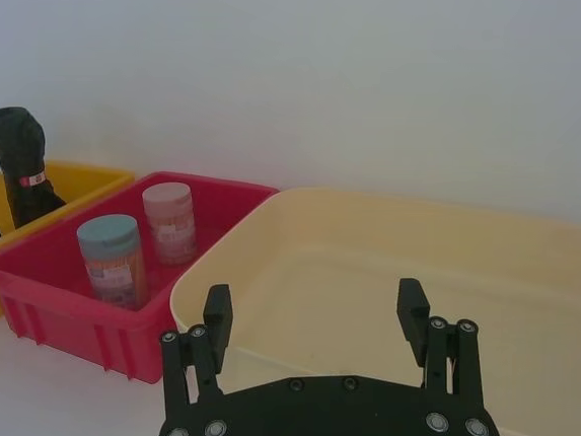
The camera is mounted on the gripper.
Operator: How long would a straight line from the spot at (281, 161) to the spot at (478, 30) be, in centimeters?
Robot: 24.2 cm
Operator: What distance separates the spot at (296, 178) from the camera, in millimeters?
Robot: 478 mm
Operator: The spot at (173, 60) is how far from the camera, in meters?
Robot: 0.461 m
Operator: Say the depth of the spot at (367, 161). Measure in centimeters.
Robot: 43.7 cm
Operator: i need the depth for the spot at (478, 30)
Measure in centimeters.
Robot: 34.1 cm
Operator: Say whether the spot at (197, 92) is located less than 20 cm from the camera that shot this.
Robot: no
